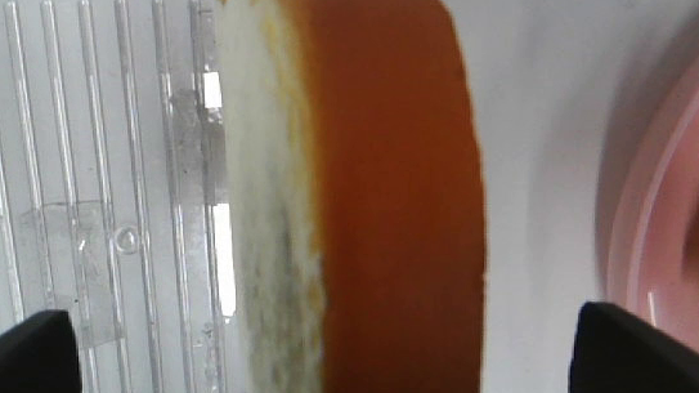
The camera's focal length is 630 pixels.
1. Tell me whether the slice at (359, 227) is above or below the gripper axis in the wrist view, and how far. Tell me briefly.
Shift 4.2 cm up to line up.
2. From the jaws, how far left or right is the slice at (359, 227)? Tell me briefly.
Should be 0.4 cm right.
